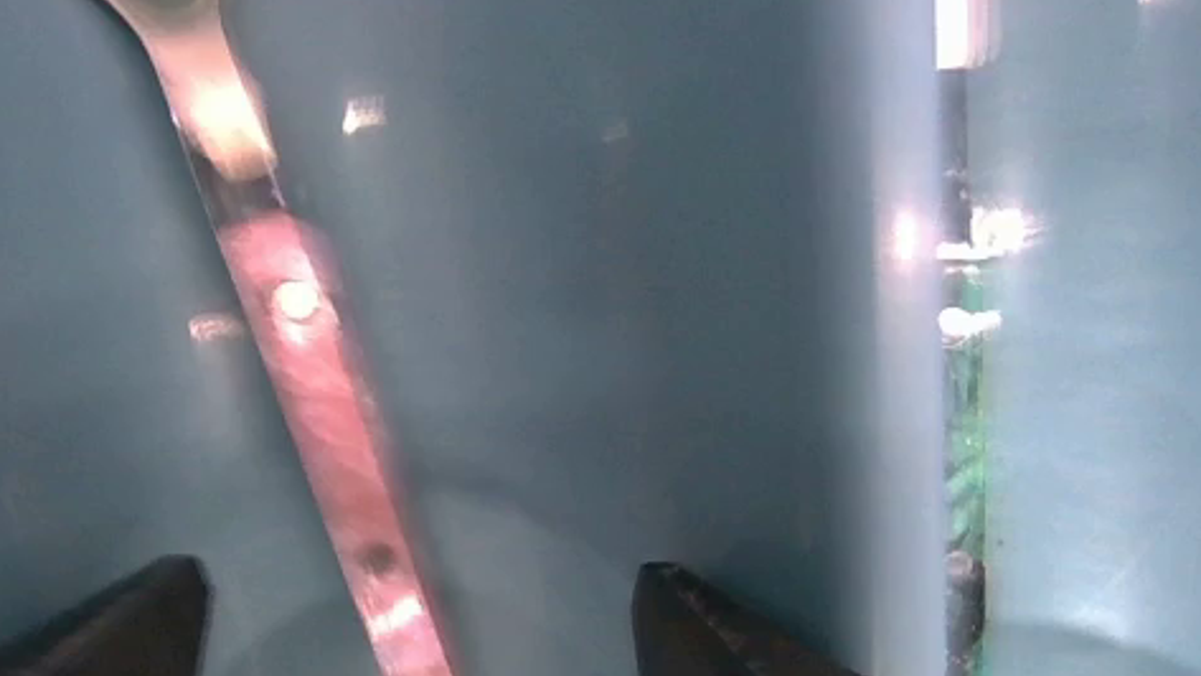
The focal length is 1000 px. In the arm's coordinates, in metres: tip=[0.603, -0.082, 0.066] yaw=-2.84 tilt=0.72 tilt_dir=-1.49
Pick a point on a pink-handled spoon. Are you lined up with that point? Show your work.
Pink-handled spoon: pixel (300, 326)
Going straight down, the gripper lands at: (404, 553)
Gap right in the image ≈ -0.017 m
Gap up in the image ≈ 0.038 m
Image right, in the arm's axes = (cos(yaw), sin(yaw)) = (cos(-2.84), sin(-2.84)) = (-0.955, -0.297)
Image up, in the arm's axes = (-sin(yaw), cos(yaw)) = (0.297, -0.955)
Move = gap right × image right + gap up × image up = -0.017 × (-0.955, -0.297) + 0.038 × (0.297, -0.955) = (0.028, -0.031) m
Target = tip + move = (0.603, -0.082) + (0.028, -0.031) = (0.631, -0.113) m
Length of the move = √(0.028² + (-0.031)²) = 0.042 m
Lined up (within 0.02 m)? 0.042 ≥ 0.02, so no
